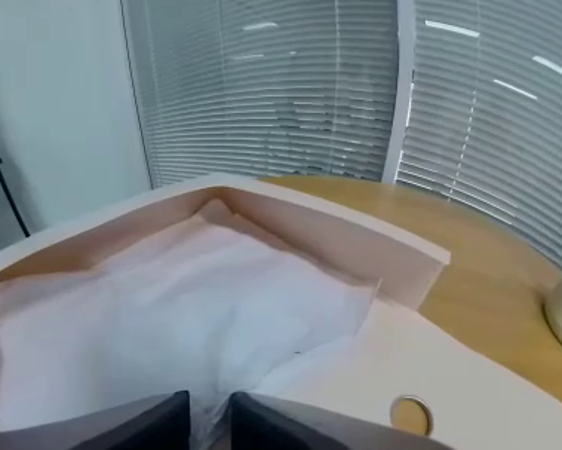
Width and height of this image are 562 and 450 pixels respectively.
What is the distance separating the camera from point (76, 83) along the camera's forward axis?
0.750m

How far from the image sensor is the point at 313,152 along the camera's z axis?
0.701 metres

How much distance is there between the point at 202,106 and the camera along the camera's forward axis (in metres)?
0.799

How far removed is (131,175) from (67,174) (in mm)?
368

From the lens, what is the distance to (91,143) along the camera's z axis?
0.895m

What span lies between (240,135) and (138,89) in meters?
0.623

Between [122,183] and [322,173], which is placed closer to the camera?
[322,173]

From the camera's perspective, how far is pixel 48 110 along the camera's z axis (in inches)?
26.53

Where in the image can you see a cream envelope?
(500, 410)

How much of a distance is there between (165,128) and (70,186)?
0.597 meters

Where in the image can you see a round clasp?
(411,413)

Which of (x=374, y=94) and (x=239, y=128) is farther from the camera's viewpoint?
(x=239, y=128)

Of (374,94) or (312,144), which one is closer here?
(374,94)

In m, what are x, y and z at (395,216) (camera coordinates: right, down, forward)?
(0.181, -0.018, 0.366)

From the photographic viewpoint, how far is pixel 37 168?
2.247ft

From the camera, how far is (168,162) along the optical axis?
3.264ft

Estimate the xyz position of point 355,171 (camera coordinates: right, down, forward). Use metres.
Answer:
(0.210, -0.151, 0.665)

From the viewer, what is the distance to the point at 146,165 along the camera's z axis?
42.75 inches

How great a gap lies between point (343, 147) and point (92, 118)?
1.166 meters
